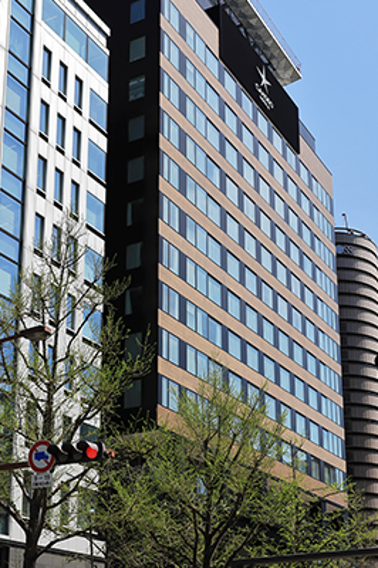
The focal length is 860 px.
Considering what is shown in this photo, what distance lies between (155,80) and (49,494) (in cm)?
3390

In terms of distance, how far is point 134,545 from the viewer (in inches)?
1504

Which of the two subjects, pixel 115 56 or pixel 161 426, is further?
pixel 115 56

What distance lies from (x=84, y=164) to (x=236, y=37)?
24.8 metres

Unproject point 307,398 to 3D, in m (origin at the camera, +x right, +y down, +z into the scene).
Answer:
(10.25, 9.89, 73.88)

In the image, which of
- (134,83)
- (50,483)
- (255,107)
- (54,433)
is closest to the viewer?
(50,483)

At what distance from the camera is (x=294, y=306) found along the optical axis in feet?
246

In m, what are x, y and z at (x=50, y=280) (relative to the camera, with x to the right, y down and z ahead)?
(-5.58, -0.14, 35.03)

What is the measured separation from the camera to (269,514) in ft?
143

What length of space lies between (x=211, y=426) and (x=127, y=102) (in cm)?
2872

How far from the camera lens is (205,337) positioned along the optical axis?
5655 cm

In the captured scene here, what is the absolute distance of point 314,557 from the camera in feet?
101

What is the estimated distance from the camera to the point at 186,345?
53.8m

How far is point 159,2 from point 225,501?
3572 centimetres

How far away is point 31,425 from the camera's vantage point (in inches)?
1167

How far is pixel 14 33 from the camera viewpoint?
4713cm

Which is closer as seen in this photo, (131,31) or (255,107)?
(131,31)

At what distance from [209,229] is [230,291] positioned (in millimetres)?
5054

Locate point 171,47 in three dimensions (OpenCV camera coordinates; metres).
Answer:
(-1.19, -16.05, 59.10)

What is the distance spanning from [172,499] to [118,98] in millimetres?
31231

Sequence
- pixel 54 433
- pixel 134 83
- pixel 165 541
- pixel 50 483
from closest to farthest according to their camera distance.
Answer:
pixel 50 483, pixel 54 433, pixel 165 541, pixel 134 83

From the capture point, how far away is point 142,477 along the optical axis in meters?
36.9

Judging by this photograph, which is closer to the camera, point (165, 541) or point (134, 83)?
point (165, 541)
